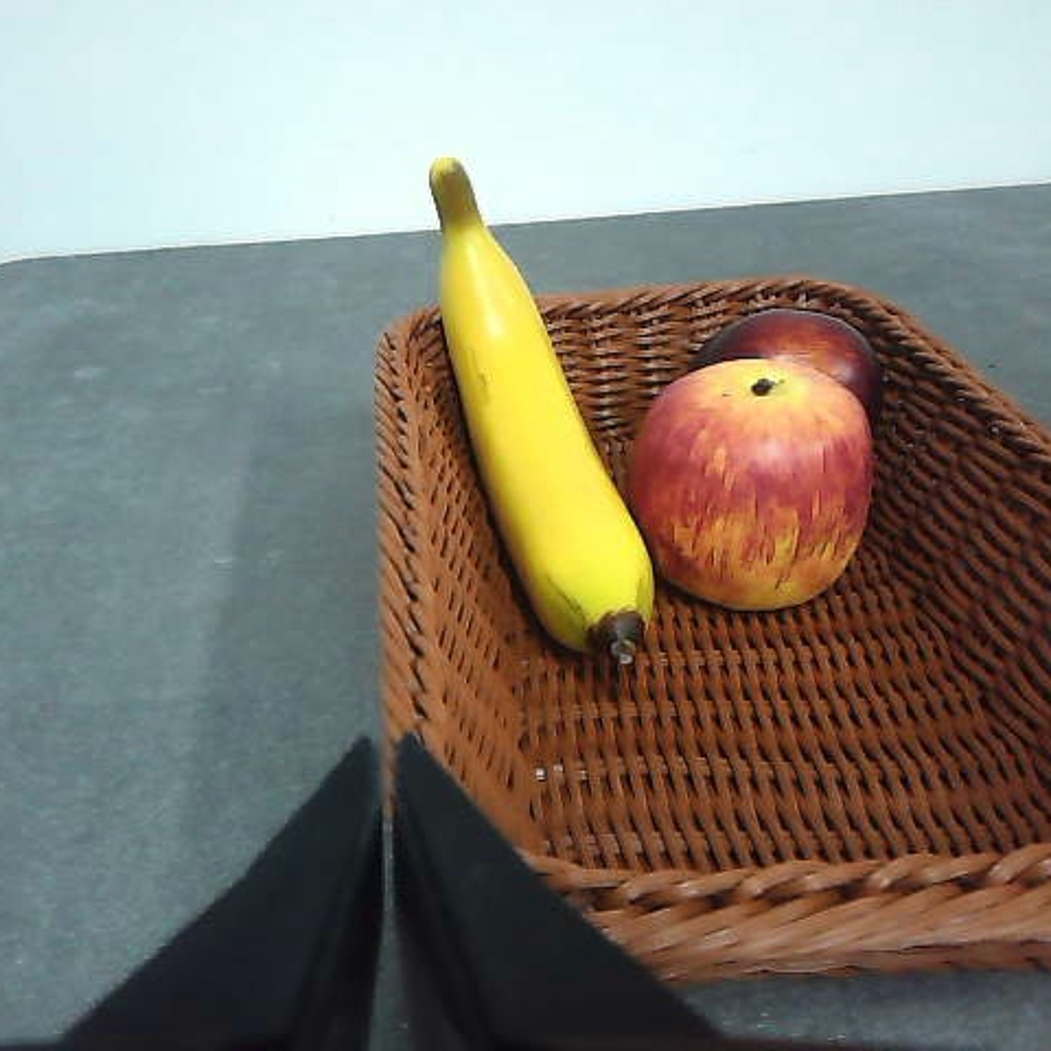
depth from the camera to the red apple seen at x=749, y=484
27.7 centimetres.

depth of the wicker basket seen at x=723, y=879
17.5 centimetres.

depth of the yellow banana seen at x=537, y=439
31.6 centimetres.

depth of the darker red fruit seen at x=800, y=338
33.5 centimetres.

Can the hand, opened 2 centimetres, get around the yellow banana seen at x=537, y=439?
Nope.

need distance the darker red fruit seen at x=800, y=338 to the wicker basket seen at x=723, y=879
21.8 centimetres.

